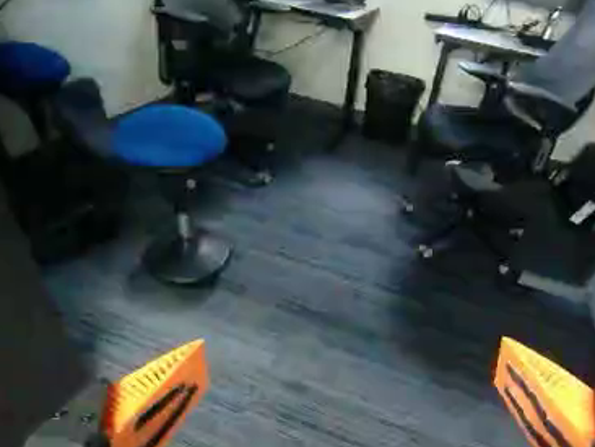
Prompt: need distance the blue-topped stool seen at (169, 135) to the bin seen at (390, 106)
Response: 1659 mm

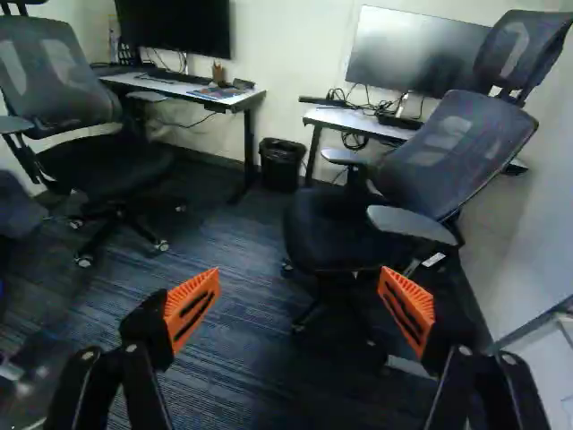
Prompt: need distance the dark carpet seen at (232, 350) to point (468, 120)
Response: 1226 mm

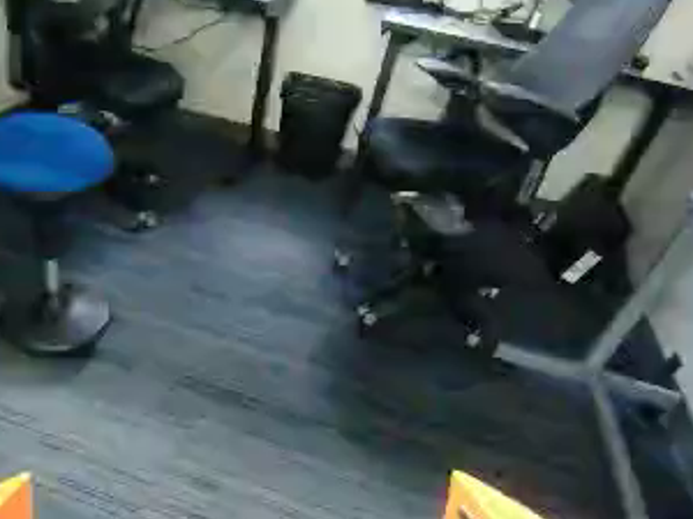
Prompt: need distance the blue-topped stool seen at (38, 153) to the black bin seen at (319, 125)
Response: 1680 mm

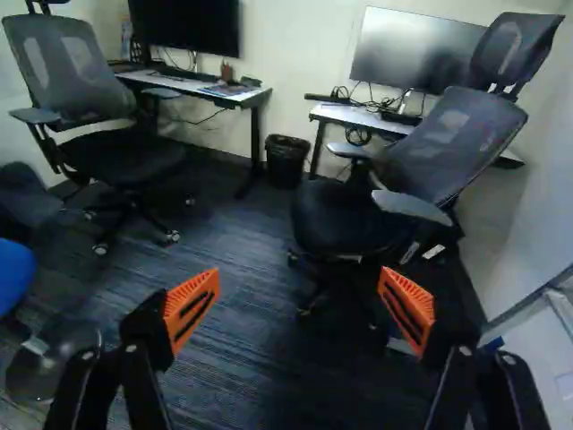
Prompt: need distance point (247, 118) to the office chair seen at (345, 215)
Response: 1470 mm

